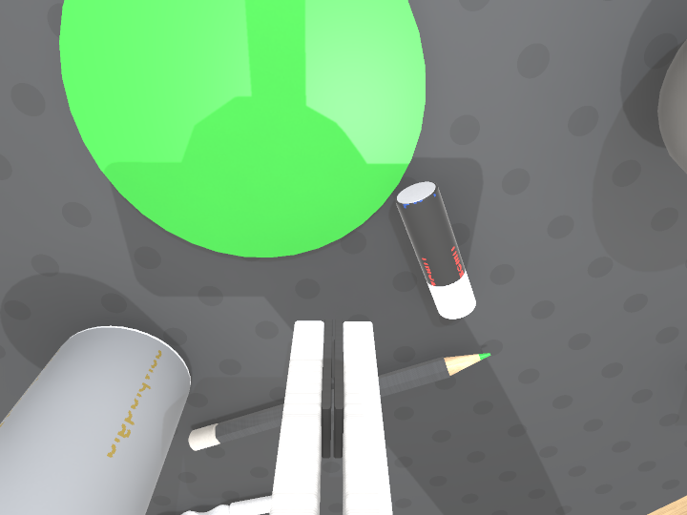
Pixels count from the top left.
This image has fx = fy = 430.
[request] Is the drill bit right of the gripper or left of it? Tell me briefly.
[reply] Looks like left.
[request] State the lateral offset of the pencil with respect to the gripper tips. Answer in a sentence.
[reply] That's 2.1 centimeters right.
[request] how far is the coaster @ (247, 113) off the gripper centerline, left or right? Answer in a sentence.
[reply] That's 2.5 centimeters left.
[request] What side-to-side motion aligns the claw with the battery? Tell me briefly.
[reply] Estimate: 3.4 centimeters right.
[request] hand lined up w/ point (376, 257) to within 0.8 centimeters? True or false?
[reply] false
